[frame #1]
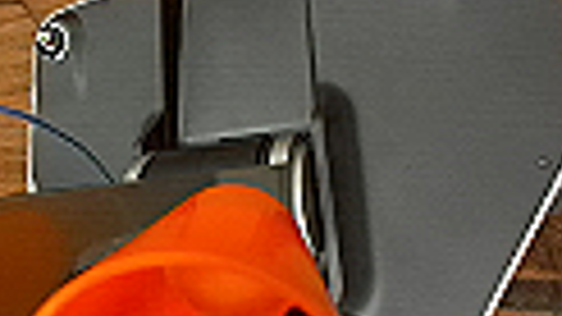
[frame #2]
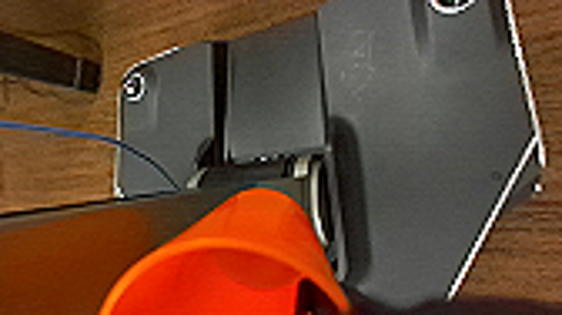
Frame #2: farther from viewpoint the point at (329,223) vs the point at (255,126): the point at (255,126)
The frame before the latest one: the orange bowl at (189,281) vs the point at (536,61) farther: the point at (536,61)
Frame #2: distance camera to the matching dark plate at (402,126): 382 millimeters
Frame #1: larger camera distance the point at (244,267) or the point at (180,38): the point at (180,38)
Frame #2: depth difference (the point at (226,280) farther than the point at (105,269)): 42 millimeters
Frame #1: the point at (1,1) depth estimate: 960 millimeters
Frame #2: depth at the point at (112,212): 133 millimeters
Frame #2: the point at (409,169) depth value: 370 millimeters
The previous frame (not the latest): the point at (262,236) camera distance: 119 millimeters
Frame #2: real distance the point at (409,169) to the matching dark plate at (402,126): 56 millimeters
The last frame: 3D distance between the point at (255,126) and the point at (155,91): 213 millimeters
